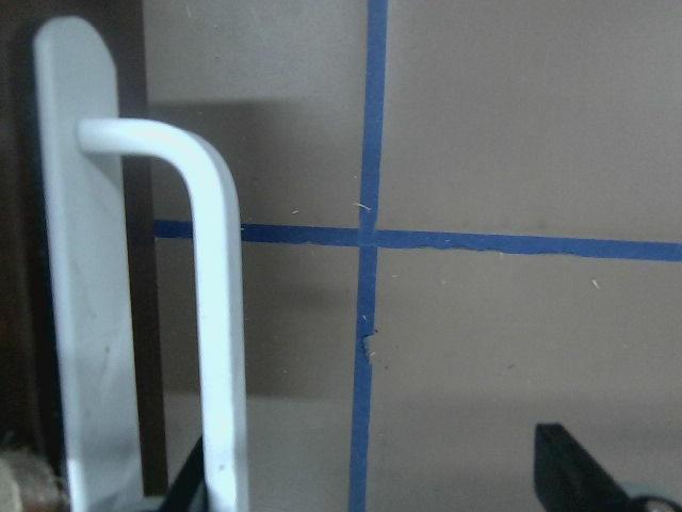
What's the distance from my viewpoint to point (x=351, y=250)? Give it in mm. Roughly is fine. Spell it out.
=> Two hundred seventy-one millimetres.
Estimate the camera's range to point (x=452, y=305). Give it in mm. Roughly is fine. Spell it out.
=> Two hundred seventy-three millimetres.
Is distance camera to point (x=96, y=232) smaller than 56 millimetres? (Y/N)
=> N.
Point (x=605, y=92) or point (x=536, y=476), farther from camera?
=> Point (x=605, y=92).
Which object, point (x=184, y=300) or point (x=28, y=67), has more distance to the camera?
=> Point (x=184, y=300).
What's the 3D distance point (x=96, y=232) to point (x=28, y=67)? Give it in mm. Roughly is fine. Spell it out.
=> Thirty-nine millimetres.
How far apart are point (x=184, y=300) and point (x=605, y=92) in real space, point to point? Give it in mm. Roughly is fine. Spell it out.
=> Two hundred fifty-three millimetres.
